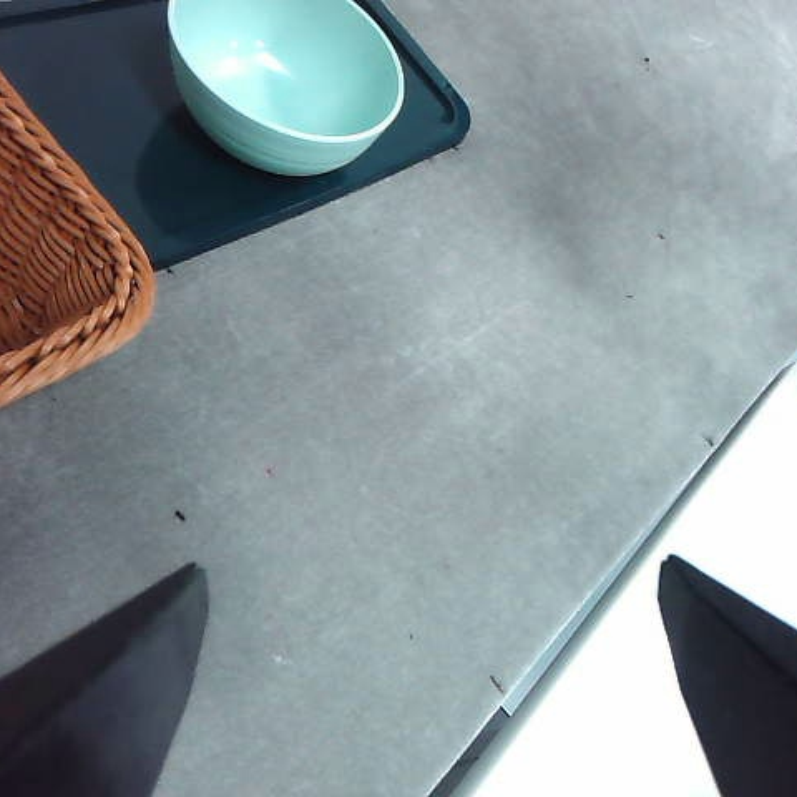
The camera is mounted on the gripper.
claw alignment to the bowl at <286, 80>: 9cm left; 9cm up
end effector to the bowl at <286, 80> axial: 37cm
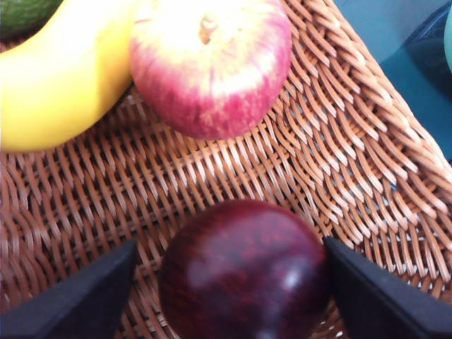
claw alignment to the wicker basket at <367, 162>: 6cm right; 2cm up
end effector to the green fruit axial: 6cm
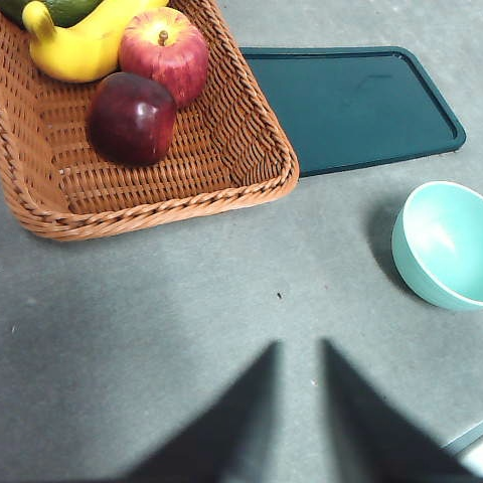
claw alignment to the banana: 16cm left; 9cm up
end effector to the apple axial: 27cm
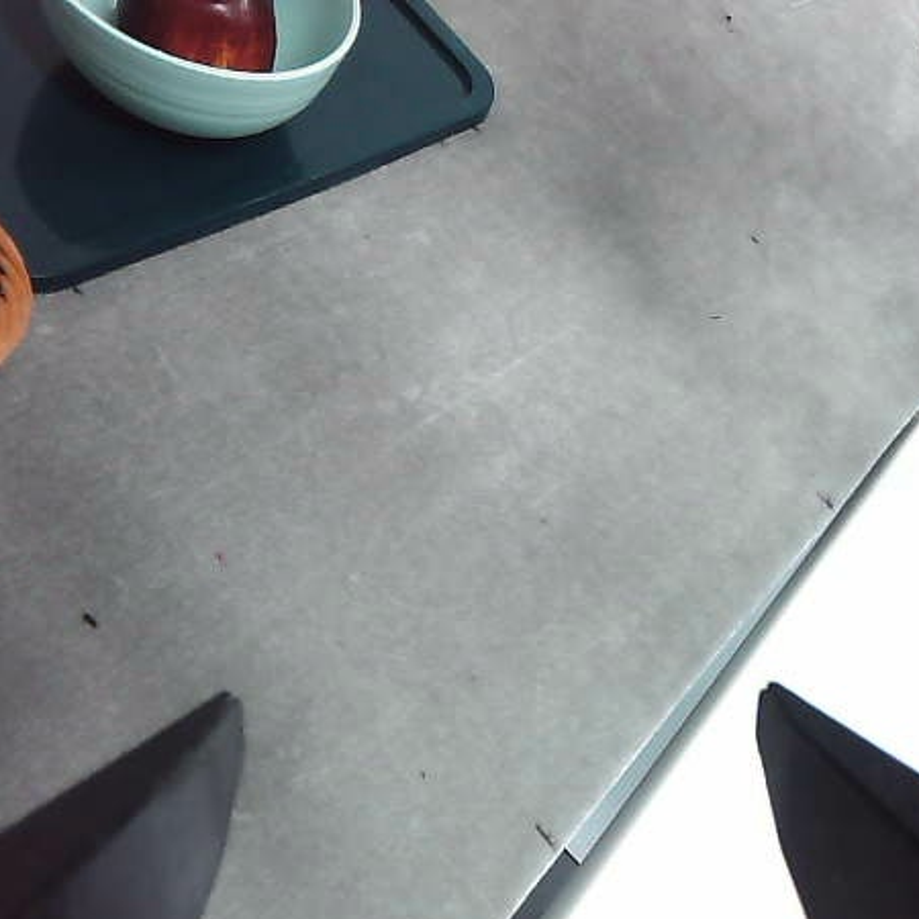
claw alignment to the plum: 11cm left; 11cm up
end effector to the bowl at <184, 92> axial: 25cm
